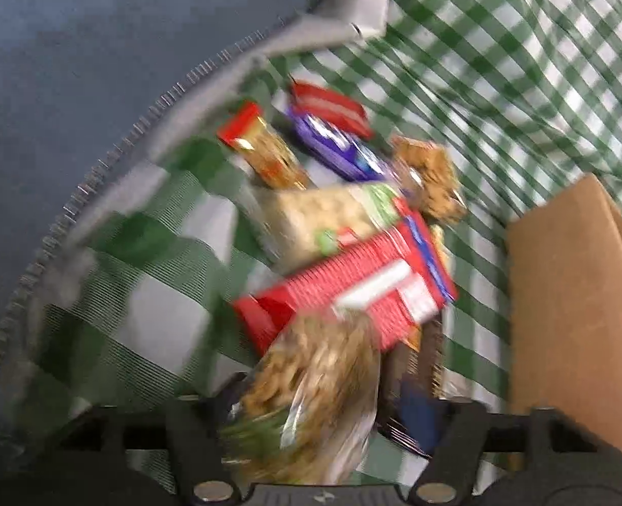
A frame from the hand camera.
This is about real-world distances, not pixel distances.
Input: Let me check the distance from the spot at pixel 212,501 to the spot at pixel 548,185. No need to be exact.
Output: 663 mm
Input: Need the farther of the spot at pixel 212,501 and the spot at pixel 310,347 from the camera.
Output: the spot at pixel 310,347
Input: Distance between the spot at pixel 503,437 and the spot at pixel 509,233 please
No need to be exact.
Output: 379 mm
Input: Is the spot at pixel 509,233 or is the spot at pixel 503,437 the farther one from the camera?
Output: the spot at pixel 509,233
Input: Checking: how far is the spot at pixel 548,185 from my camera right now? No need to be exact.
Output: 543 mm
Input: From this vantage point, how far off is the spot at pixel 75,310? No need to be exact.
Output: 138 mm
